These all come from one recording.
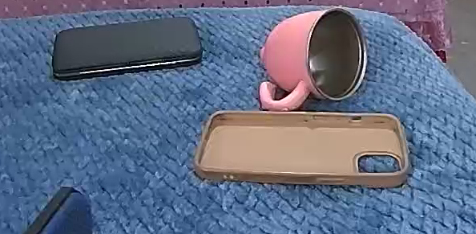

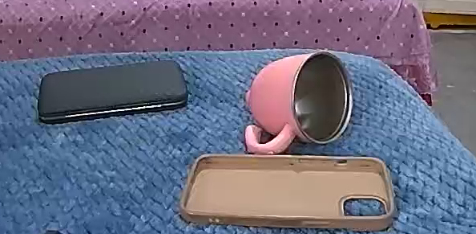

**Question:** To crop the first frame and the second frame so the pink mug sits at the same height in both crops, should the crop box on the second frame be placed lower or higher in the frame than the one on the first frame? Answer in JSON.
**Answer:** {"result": "lower"}

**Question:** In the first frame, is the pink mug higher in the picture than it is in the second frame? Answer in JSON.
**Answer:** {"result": "yes"}

